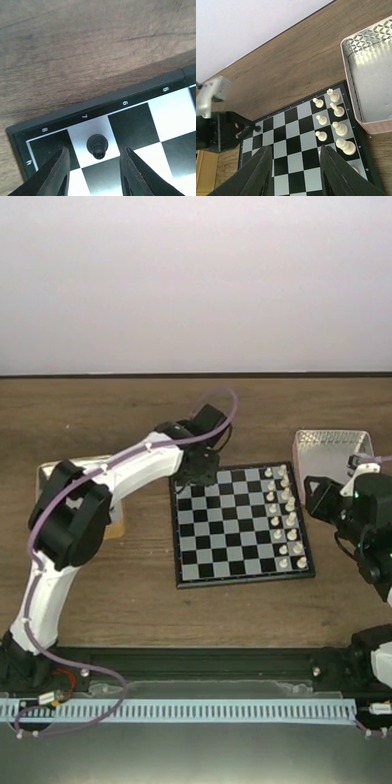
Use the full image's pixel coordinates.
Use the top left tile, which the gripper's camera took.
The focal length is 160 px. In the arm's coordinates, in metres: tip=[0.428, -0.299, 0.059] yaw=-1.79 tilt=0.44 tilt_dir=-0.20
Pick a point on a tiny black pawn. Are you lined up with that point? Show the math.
Tiny black pawn: pixel (97, 146)
Going straight down, the gripper lands at: (95, 156)
Gap right in the picture ≈ 0.001 m
Gap up in the picture ≈ 0.004 m
Picture right, in the arm's axes = (cos(yaw), sin(yaw)) = (cos(-1.79), sin(-1.79)) = (-0.217, -0.976)
Picture up, in the arm's axes = (-sin(yaw), cos(yaw)) = (0.976, -0.217)
Move = gap right · picture right + gap up · picture up = 0.001 · (-0.217, -0.976) + 0.004 · (0.976, -0.217) = (0.004, -0.002) m
New position = tip + move = (0.428, -0.299) + (0.004, -0.002) = (0.432, -0.301) m
Length of the move = √(0.004² + (-0.002)²) = 0.004 m
Lined up (within 0.02 m)? 0.004 < 0.02, so yes
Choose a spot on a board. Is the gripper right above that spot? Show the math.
Board: pixel (138, 92)
Going straight down, the gripper lands at: (95, 156)
Gap right in the picture ≈ 0.031 m
Gap up in the picture ≈ 0.040 m
Picture right, in the arm's axes = (cos(yaw), sin(yaw)) = (cos(-1.79), sin(-1.79)) = (-0.217, -0.976)
Picture up, in the arm's axes = (-sin(yaw), cos(yaw)) = (0.976, -0.217)
Move = gap right · picture right + gap up · picture up = 0.031 · (-0.217, -0.976) + 0.040 · (0.976, -0.217) = (0.032, -0.039) m
New position = tip + move = (0.428, -0.299) + (0.032, -0.039) = (0.460, -0.338) m
Length of the move = √(0.032² + (-0.039)²) = 0.050 m
Lined up (within 0.02 m)? 0.050 ≥ 0.02, so no
